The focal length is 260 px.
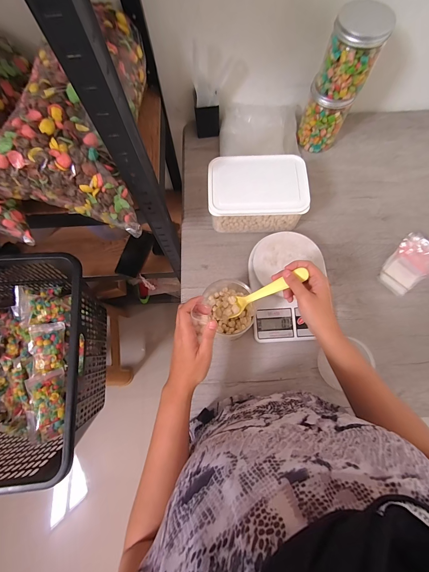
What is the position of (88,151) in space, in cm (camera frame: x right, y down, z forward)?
(-17.7, -18.9, 36.9)

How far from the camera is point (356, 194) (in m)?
0.593

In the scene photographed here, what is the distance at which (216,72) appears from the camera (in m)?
0.563

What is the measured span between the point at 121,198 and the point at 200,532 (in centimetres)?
40.8

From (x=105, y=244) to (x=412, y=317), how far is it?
0.872 meters

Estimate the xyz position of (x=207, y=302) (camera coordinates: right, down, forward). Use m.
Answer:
(-0.014, 0.031, 0.492)

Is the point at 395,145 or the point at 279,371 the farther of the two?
the point at 395,145

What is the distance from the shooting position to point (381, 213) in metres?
0.577

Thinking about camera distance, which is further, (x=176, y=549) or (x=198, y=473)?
(x=198, y=473)

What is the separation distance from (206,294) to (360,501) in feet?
1.182

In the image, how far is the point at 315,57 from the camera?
529 mm

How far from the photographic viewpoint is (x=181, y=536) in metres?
0.184

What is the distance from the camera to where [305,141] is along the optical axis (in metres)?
0.614

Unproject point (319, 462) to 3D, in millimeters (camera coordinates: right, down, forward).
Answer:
(86, 145, 216)

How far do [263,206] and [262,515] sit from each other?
1.409 ft

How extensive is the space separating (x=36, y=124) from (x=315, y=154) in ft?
1.829

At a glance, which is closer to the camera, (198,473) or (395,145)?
(198,473)

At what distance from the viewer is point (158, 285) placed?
119.9 centimetres

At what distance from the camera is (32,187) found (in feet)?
1.271

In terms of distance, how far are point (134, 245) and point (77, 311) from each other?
467mm

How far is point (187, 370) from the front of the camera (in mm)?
350

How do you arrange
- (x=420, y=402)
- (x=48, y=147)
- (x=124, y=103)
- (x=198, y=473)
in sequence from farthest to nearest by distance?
1. (x=420, y=402)
2. (x=48, y=147)
3. (x=124, y=103)
4. (x=198, y=473)

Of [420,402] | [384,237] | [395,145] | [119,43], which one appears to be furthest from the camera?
[395,145]
